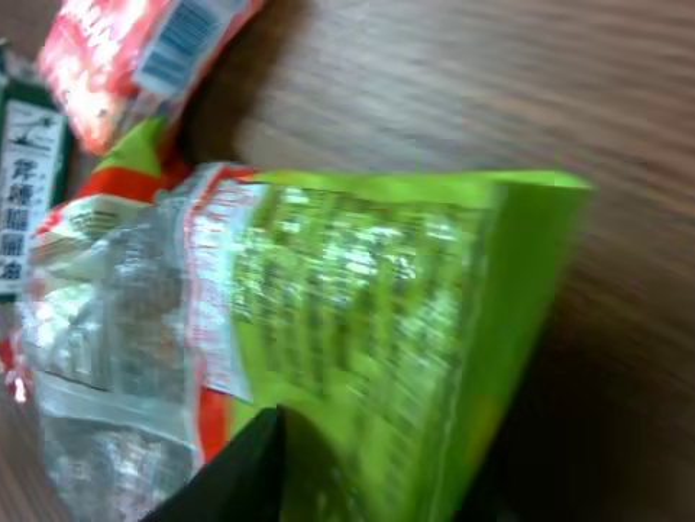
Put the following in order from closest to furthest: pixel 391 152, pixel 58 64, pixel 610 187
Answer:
pixel 610 187, pixel 391 152, pixel 58 64

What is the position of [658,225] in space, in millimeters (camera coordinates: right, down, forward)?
(58, -7, 85)

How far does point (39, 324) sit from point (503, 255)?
123mm

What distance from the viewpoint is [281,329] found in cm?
7.9

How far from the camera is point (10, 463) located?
0.24m

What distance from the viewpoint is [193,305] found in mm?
96

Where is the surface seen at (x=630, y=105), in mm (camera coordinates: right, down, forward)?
(55, -30, 89)

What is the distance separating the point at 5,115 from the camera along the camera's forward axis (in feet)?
0.63

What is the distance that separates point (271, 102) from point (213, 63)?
0.03 meters

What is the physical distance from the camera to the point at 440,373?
0.202 feet

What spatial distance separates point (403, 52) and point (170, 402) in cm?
9.9

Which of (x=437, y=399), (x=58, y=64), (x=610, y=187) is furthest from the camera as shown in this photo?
(x=58, y=64)

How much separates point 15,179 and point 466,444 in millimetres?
216

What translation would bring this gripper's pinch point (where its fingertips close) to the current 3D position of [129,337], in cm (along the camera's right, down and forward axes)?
(-5.3, -1.7, 1.4)

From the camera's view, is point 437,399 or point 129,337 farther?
point 129,337

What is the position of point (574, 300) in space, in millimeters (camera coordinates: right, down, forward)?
(46, 8, 93)

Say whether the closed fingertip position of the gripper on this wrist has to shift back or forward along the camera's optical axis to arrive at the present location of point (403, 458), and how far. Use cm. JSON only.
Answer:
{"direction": "back", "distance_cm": 2.9}

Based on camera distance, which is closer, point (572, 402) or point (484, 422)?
point (484, 422)

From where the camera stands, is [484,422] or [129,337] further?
[129,337]

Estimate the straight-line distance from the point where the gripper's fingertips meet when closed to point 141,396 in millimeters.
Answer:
52

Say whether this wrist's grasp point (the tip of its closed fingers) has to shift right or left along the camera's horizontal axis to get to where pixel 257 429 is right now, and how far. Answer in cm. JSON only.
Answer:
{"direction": "left", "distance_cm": 1.9}

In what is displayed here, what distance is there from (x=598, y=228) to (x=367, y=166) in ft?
0.19

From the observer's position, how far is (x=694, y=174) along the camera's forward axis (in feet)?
0.27

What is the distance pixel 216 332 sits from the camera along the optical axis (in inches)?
3.58

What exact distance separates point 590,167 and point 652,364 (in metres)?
0.04

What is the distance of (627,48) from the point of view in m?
0.09

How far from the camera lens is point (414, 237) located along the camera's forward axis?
2.54 inches
